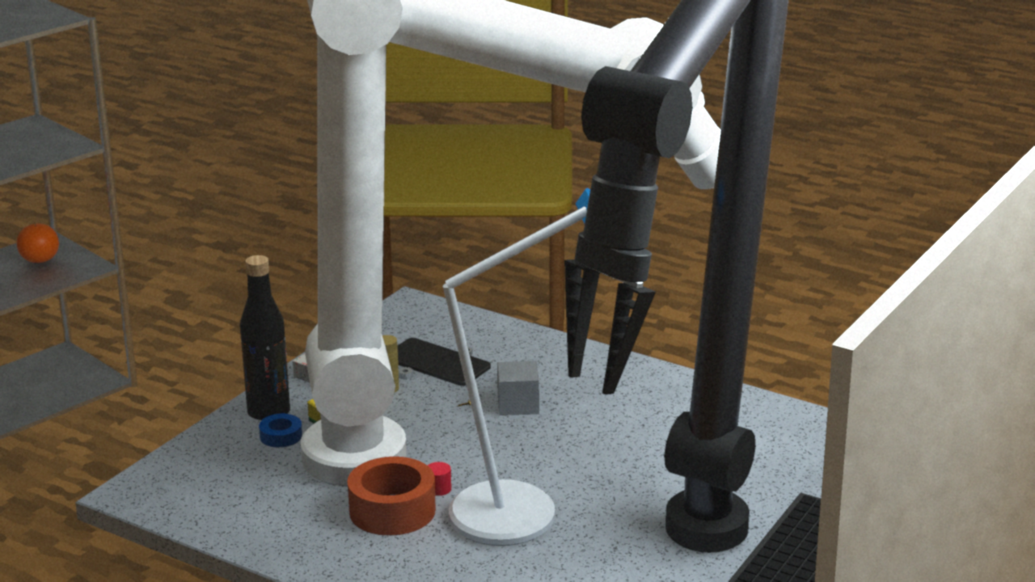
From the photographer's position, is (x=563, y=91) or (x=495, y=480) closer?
(x=495, y=480)

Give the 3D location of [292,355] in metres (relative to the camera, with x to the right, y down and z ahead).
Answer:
(-0.486, 0.139, 4.110)

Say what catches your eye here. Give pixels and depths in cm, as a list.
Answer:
- phone (437, 360): 275.2 cm

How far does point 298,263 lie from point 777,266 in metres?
1.131

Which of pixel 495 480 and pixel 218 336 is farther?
pixel 218 336

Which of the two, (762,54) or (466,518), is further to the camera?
(466,518)

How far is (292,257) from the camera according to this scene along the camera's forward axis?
178.95 inches

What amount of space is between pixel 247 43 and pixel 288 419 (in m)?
3.505

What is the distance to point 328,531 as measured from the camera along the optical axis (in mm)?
2378

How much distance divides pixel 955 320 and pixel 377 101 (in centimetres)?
74.6

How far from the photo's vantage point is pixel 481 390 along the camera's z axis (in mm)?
2690

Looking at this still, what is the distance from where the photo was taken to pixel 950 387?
6.525 ft

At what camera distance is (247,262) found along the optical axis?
2.539 m

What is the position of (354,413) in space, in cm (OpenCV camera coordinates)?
(-20.8, 15.6, 243.2)

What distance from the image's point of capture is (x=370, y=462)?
2431 mm

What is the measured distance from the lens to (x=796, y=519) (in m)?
2.364

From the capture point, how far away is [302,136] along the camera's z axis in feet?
17.164

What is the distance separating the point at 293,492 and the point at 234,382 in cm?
157.8
